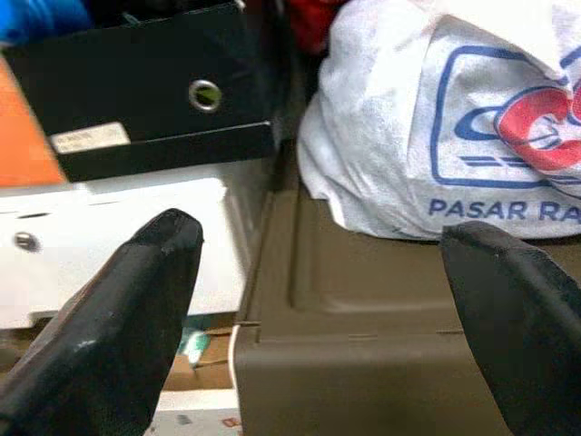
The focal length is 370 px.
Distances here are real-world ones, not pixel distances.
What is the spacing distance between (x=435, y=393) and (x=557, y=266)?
0.566 feet

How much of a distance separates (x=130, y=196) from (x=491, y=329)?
1.108ft

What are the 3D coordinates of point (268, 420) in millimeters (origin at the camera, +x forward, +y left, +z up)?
(232, 14, -128)

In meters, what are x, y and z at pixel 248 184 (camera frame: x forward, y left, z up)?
(0.404, 0.046, 0.033)

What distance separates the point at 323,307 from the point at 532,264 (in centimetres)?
19.8

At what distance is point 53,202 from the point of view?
362 millimetres

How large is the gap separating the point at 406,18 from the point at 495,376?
25.6cm

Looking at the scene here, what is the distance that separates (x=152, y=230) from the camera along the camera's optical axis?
0.263 feet

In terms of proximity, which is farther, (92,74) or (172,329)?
(92,74)

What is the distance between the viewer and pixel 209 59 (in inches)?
11.02

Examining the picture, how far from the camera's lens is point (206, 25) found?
266 millimetres

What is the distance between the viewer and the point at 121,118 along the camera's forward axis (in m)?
0.310

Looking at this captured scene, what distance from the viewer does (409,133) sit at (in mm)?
263

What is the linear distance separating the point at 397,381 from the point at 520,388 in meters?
0.158

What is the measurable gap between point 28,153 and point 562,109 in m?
0.423

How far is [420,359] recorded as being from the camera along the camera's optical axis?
21.0 cm

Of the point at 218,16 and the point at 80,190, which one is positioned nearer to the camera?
the point at 218,16

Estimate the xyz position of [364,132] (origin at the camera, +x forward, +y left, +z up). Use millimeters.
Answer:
(279, -56, 62)

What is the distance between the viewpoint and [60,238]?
369mm

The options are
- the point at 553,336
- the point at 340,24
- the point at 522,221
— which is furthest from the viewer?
the point at 340,24

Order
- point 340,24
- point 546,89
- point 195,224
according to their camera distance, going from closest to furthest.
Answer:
point 195,224 < point 546,89 < point 340,24

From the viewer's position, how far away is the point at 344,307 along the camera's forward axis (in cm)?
25.9
